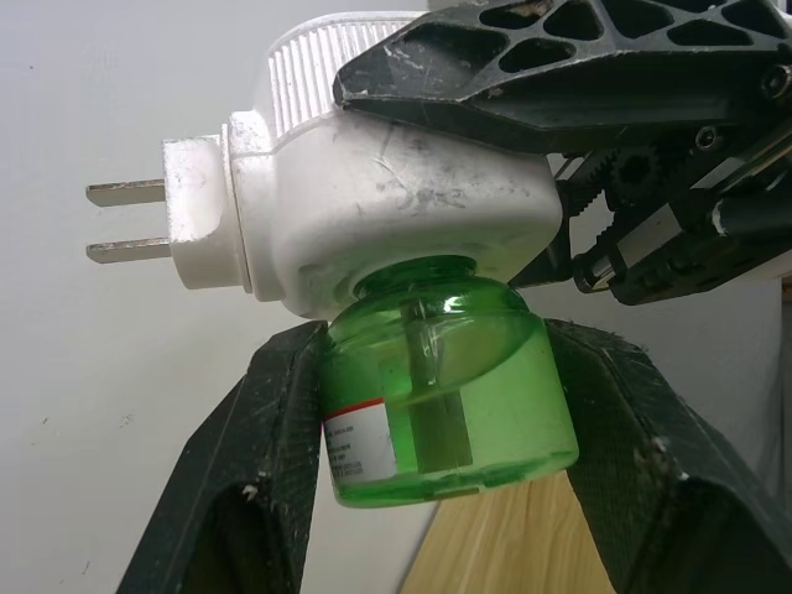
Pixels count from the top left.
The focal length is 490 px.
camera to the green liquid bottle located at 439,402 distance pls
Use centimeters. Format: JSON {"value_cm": 7}
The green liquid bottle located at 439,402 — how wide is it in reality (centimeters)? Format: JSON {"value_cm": 4}
